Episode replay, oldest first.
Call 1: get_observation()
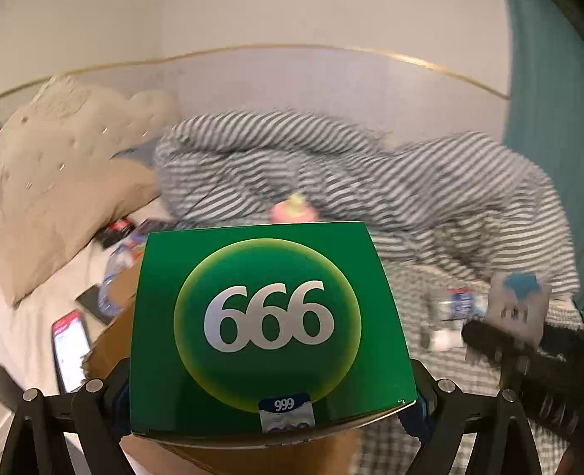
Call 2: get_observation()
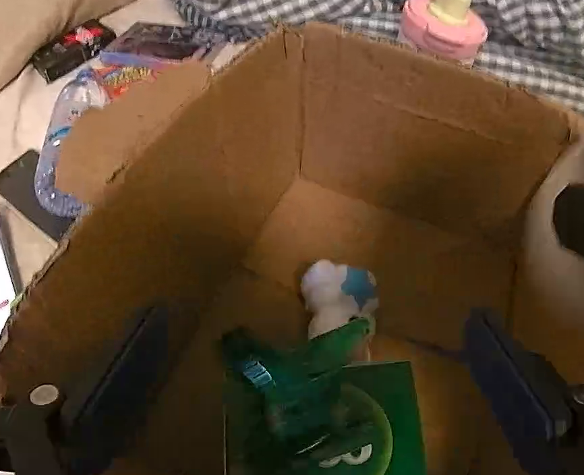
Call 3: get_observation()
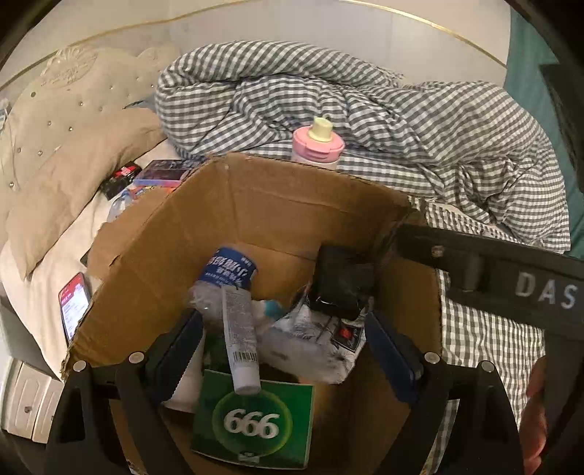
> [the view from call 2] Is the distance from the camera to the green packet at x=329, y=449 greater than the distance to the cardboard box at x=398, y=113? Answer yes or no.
no
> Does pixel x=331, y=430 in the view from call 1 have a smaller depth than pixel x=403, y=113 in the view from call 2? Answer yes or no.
yes
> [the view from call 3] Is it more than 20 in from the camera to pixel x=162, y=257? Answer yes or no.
no
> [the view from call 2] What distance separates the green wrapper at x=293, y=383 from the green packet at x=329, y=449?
~1.3 in
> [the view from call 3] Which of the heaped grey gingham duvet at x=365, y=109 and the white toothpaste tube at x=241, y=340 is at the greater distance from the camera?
the heaped grey gingham duvet
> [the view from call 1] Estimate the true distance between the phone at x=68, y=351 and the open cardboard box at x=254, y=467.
~13.9 in
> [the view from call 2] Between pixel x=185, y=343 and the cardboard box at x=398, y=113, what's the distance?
~8.2 in
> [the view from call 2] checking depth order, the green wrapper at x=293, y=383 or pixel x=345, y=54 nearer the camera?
the green wrapper at x=293, y=383
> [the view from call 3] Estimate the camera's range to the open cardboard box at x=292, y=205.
~9.9 in
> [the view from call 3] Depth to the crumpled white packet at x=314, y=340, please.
~6.8 in
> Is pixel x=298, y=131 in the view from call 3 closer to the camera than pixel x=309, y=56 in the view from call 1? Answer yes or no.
yes
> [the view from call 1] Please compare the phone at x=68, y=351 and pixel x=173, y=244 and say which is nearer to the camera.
pixel x=173, y=244
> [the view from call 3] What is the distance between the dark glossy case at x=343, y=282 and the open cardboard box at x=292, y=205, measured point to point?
~4.1 in
